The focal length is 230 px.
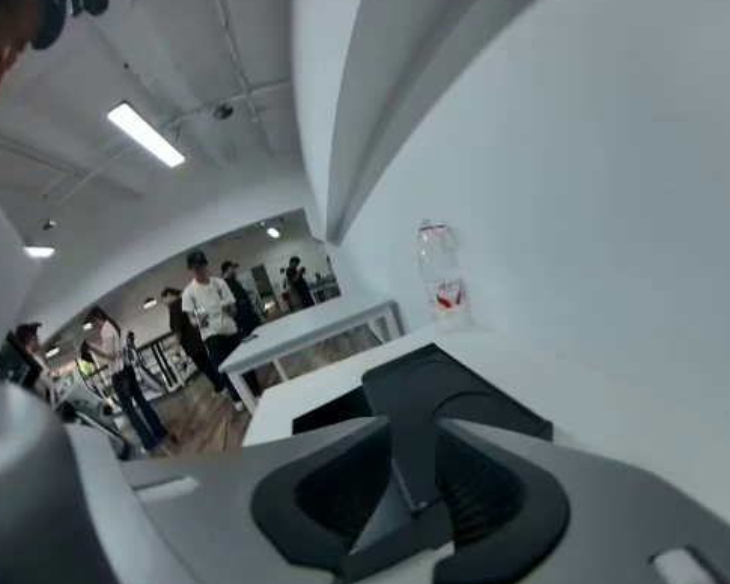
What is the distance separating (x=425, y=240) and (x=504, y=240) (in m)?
0.211

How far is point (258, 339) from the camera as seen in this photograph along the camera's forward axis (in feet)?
4.725

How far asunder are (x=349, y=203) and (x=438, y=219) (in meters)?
1.119

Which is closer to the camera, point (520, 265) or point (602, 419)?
point (602, 419)

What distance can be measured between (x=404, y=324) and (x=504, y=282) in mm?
881

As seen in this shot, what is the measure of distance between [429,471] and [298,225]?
5271 millimetres

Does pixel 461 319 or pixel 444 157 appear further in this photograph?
pixel 461 319

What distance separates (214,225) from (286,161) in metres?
1.482

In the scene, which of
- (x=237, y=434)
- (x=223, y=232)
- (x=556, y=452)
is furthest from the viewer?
(x=223, y=232)

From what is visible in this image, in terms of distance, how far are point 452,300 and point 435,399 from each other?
0.340 meters

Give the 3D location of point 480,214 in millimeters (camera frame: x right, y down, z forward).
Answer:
(227, -161, 408)

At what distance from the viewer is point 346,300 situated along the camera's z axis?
1.705 m

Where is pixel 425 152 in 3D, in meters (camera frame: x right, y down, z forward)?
(0.139, -0.357, 0.519)

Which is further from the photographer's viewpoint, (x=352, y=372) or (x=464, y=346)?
(x=352, y=372)

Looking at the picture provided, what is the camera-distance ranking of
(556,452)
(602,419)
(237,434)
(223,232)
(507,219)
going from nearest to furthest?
(556,452) → (602,419) → (507,219) → (237,434) → (223,232)

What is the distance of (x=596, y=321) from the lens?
21.5 cm

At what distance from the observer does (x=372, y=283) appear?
1.699 meters

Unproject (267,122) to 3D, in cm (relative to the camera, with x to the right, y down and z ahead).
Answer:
(-133.8, -217.2, 258.4)

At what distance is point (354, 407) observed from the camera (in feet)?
1.131

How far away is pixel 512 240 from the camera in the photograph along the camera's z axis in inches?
13.63

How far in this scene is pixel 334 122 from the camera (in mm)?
659

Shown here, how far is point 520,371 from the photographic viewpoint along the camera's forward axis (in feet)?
1.027

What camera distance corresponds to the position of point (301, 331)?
1202 mm
